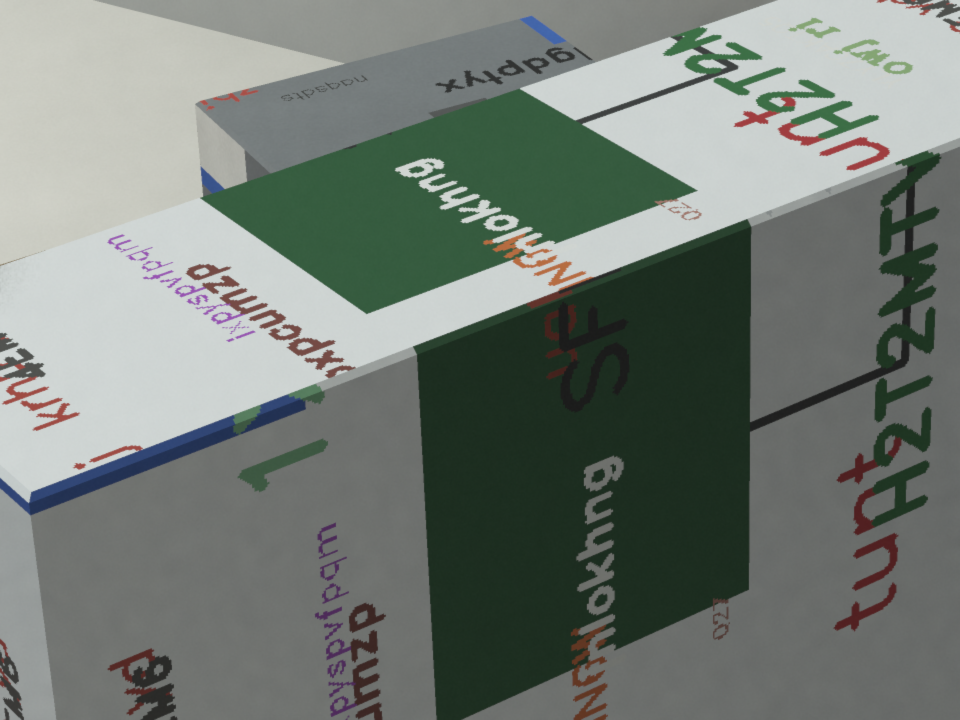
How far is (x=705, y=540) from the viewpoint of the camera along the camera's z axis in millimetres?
435

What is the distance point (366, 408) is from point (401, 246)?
31 mm

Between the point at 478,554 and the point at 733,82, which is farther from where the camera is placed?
the point at 733,82

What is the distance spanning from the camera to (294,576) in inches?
15.51

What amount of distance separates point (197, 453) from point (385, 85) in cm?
25.9

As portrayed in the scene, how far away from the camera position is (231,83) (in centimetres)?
91.4

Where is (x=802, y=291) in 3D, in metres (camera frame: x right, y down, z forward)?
(0.042, -0.009, 0.427)

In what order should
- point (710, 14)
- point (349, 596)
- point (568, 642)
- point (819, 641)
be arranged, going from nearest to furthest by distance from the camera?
1. point (349, 596)
2. point (568, 642)
3. point (819, 641)
4. point (710, 14)

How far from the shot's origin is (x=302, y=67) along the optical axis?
36.29 inches

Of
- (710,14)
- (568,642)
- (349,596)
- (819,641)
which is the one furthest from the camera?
(710,14)

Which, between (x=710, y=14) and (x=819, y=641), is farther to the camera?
(x=710, y=14)

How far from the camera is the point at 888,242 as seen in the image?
0.43 metres

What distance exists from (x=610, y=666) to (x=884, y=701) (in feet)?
0.19

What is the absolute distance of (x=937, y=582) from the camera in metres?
0.47

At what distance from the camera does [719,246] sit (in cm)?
41.4

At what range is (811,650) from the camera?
0.46 m

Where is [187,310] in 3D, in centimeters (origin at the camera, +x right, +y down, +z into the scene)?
(-3.6, -0.6, 40.1)

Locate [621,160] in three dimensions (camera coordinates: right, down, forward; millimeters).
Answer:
(19, -26, 432)

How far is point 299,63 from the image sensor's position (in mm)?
924

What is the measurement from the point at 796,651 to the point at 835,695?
0.043ft

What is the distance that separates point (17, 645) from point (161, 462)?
30 mm

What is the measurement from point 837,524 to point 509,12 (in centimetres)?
44.9

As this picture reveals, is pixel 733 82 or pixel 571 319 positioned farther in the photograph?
pixel 733 82
